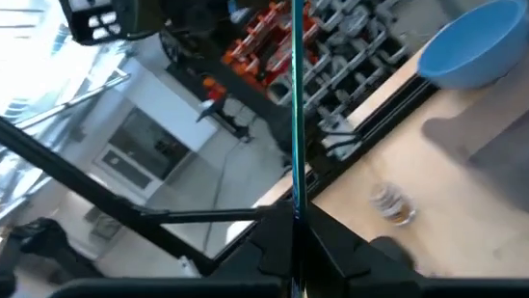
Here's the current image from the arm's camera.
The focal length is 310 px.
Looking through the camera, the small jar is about 16 in away.
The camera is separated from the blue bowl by 16 in.
